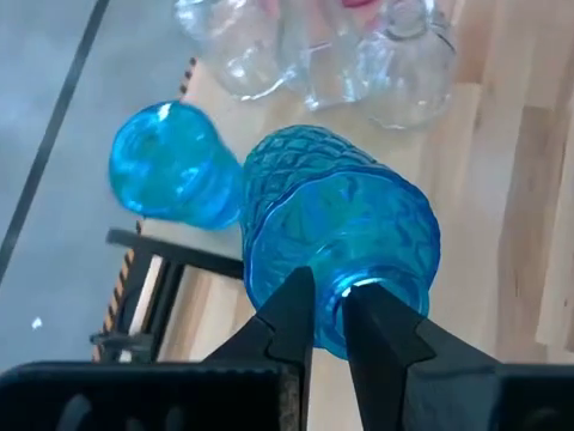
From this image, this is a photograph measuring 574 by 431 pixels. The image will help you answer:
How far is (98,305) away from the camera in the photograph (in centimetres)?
142.3

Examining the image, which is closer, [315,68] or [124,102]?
[315,68]

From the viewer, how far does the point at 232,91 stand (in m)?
0.300

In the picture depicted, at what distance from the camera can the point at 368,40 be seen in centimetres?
28.8

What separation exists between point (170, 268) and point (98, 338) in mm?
104

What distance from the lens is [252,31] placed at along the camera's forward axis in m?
0.248

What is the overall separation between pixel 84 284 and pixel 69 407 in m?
1.624

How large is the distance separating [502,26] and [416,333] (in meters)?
0.469

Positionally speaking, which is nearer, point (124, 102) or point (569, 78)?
point (569, 78)

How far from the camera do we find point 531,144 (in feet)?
1.246

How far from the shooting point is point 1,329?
4.952ft

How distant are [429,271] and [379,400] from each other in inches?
1.60

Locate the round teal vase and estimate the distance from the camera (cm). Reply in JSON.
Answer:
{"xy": [169, 162], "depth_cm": 21.0}

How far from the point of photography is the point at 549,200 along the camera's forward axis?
36.3cm

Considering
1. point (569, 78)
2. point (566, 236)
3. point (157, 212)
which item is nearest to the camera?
point (157, 212)

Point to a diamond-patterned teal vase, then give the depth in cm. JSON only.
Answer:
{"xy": [336, 228], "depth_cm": 10.5}

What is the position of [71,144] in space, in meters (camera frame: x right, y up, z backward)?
(-0.917, 0.303, -1.662)

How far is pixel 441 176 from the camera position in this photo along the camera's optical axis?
39.6 centimetres

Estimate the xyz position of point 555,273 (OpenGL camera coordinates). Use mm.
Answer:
(248, -53, -347)
